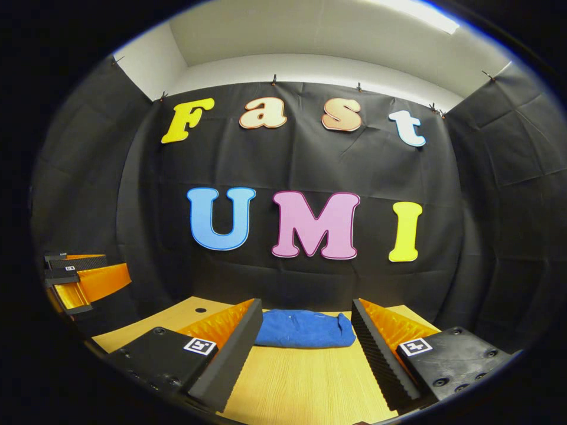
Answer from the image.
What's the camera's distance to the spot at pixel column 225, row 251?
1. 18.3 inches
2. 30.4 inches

2

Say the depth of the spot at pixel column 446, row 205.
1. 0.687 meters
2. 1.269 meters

1

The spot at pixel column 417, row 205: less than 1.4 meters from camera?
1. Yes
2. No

1

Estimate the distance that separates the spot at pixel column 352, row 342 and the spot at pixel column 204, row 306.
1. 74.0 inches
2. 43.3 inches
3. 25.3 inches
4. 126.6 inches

3

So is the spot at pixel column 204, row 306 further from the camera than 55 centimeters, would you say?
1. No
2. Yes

2

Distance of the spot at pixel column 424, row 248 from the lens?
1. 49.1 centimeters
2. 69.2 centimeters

2

